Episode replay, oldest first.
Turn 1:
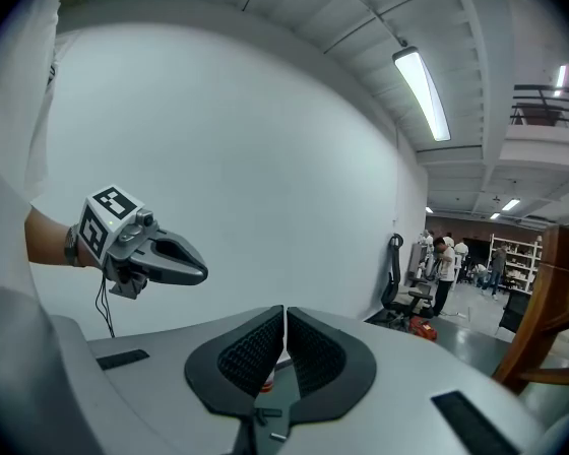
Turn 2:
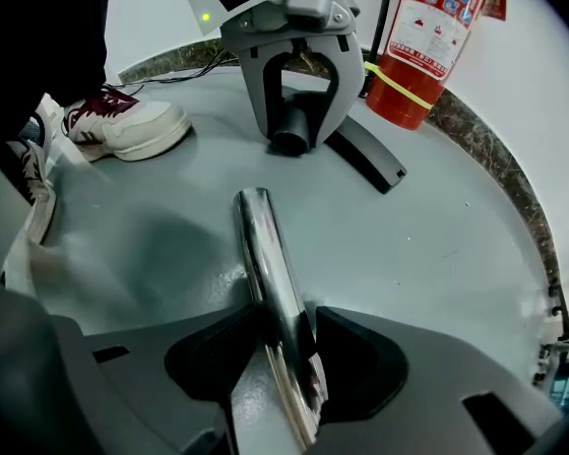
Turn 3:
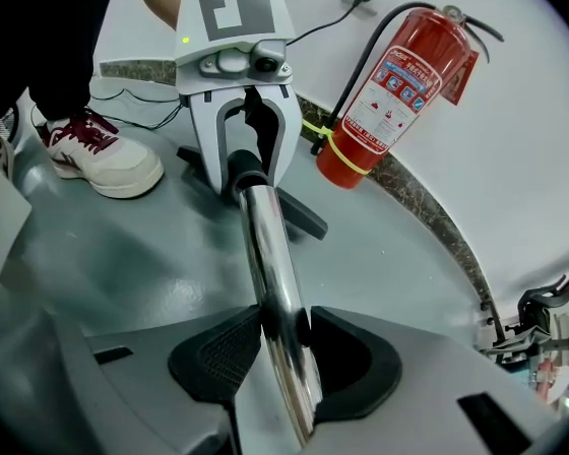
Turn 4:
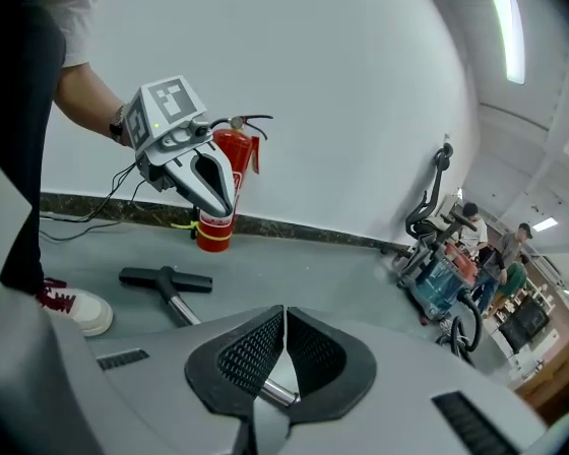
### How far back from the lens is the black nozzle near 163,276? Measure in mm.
327

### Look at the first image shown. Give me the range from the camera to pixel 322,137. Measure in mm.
914

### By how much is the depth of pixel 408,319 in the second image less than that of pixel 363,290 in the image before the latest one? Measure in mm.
144

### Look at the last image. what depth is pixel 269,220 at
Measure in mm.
750

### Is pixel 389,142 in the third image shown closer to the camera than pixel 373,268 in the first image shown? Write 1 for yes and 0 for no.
1

